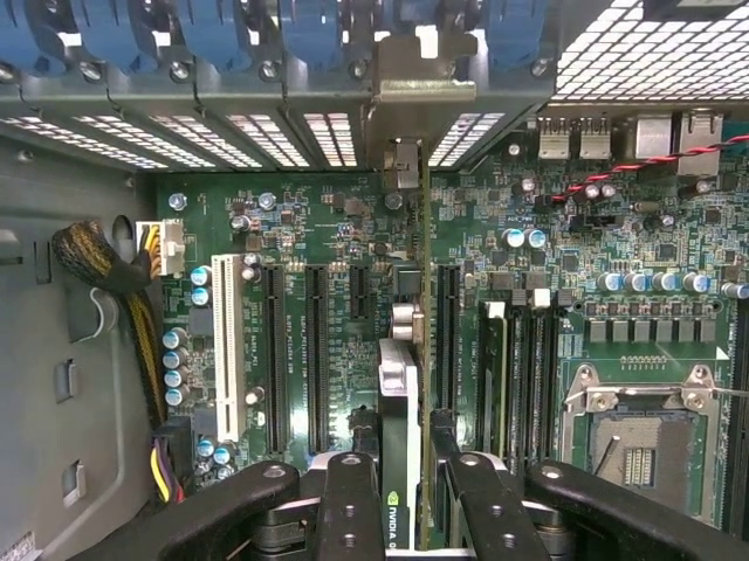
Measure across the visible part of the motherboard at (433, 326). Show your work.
True size ≈ 27.4 cm
Opposite edges: (164, 316), (735, 339)
Apparent size = sqrt((735 - 164)^2 + (339 - 316)^2) = 571 px
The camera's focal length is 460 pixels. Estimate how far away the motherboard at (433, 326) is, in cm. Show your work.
Distance = focal length * true size / apparent size = 460 * 27.4 / 571 = 22.1 cm
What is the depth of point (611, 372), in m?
0.220
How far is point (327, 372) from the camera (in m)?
0.220
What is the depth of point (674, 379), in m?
0.221
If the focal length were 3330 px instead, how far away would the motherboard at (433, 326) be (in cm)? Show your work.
Distance = focal length * true size / apparent size = 3330 * 27.4 / 571 = 159.8 cm
